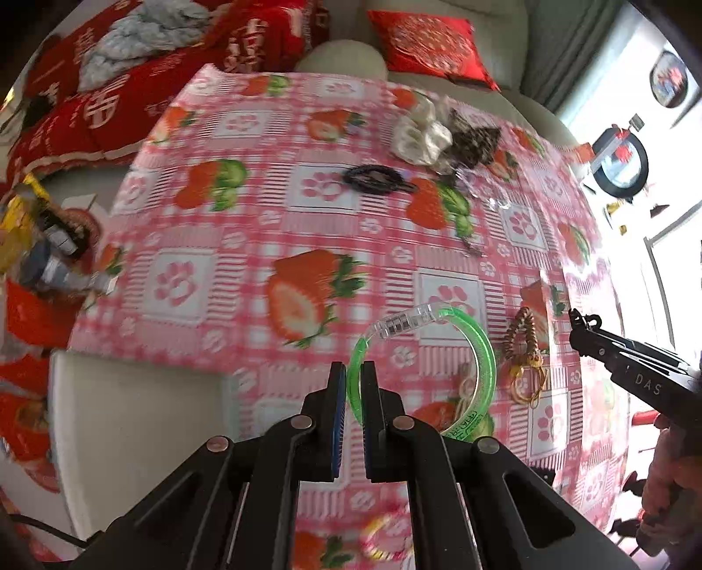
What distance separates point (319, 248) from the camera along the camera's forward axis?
23.9 cm

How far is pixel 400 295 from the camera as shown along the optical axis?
235 millimetres

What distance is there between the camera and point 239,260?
0.22 metres

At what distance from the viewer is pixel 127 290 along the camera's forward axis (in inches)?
7.84

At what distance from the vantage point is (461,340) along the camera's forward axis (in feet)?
0.75

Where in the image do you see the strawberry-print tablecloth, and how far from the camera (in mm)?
(246, 228), 236 mm

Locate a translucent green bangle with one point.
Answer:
(483,351)

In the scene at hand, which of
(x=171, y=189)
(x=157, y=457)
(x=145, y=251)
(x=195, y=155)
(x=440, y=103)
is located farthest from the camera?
(x=440, y=103)

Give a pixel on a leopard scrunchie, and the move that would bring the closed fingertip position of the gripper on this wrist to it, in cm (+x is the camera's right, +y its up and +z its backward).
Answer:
(474, 140), offset (15.9, 24.5, -15.7)

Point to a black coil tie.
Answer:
[373,178]

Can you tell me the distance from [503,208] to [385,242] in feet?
0.60

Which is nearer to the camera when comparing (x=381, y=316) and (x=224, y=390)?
(x=224, y=390)

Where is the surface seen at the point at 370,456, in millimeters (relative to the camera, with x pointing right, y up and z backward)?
(5, -47, -71)

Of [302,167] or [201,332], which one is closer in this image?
[201,332]

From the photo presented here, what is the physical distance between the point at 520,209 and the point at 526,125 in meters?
0.59

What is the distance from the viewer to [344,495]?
17.2 centimetres

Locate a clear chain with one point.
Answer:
(487,193)

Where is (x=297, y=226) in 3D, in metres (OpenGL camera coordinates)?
(-0.053, 0.069, -0.244)

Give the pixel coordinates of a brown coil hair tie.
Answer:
(520, 333)

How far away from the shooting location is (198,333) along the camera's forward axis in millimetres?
198

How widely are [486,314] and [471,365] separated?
5.5cm

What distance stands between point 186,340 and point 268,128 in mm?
280

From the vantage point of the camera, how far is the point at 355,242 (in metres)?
0.24
